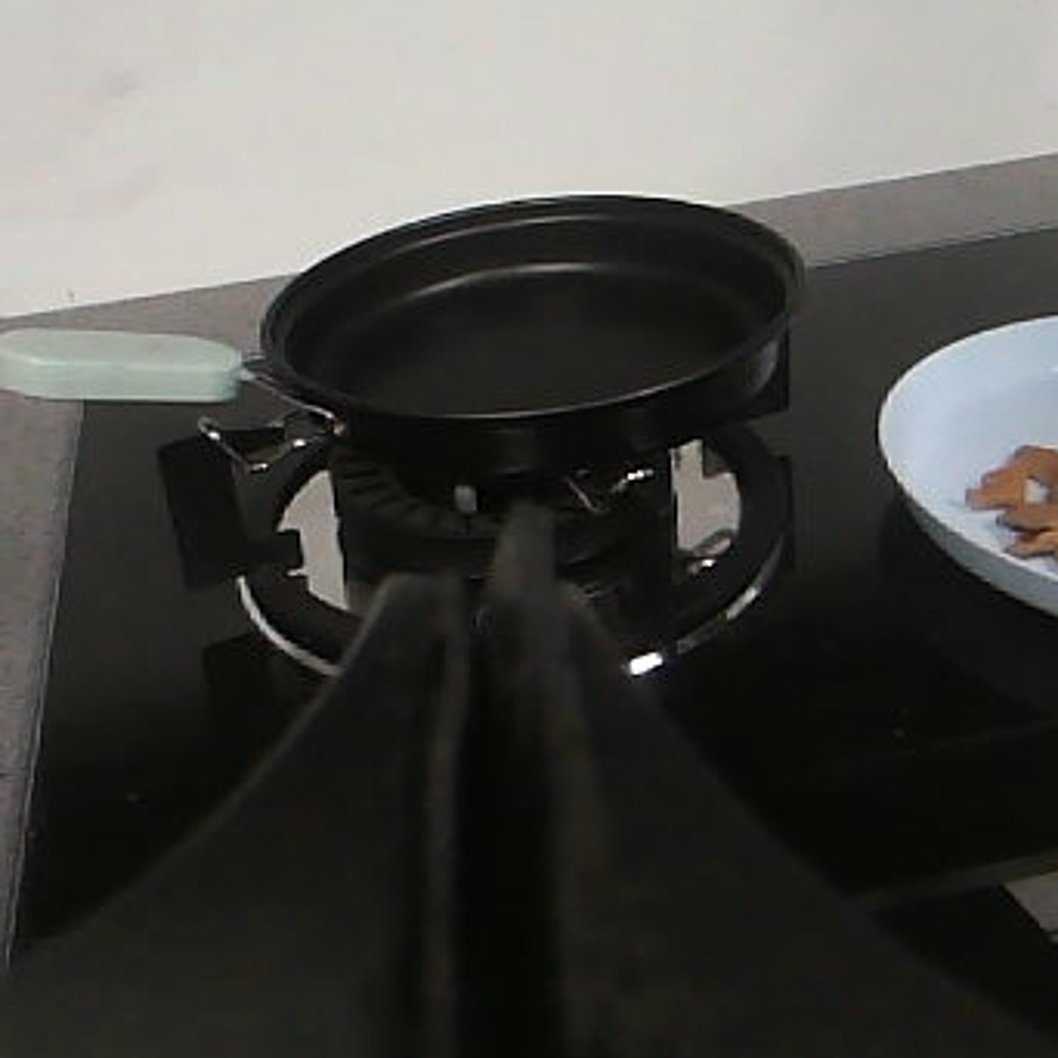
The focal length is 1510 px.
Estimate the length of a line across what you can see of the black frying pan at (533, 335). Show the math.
True size: about 21.3 cm
Edges: (31, 393), (793, 308)
Size in pixels = sqrt((793 - 31)^2 + (393 - 308)^2) = 767 px
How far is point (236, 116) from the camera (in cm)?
70.3
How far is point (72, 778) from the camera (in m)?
0.41
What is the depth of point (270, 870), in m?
0.07
